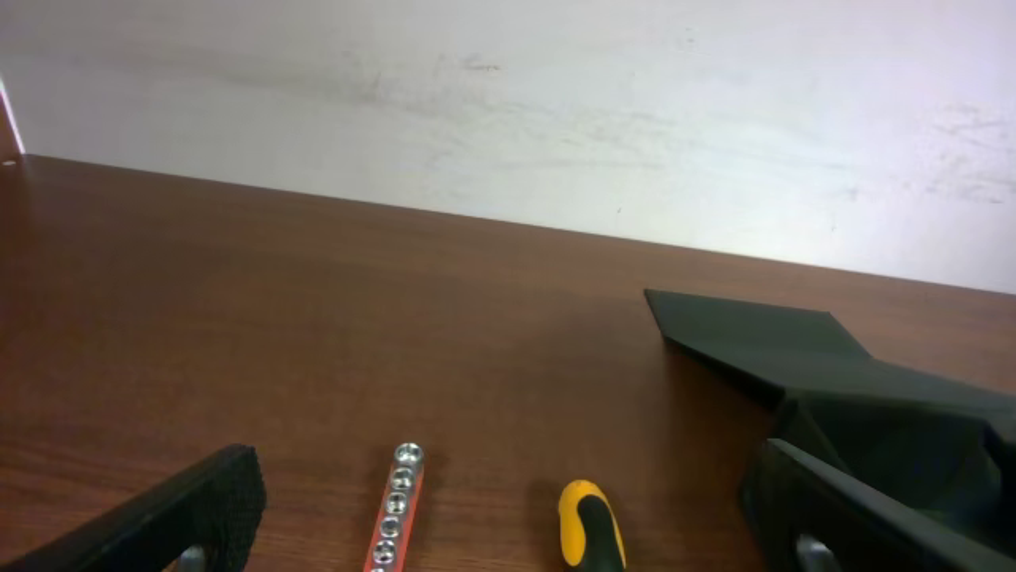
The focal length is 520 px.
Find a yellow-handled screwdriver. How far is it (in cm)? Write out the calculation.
Location: (591, 533)
Edges: (561, 528), (617, 524)
Apparent size = √((617 − 561)² + (528 − 524)²) = 56 px
Real size ≈ 2.7 cm
Depth = focal length × real size ÷ apparent size = 520 × 2.7 ÷ 56 = 25.1 cm
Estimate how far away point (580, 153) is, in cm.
59.3
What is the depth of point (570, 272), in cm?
54.3
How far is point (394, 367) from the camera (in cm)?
37.0
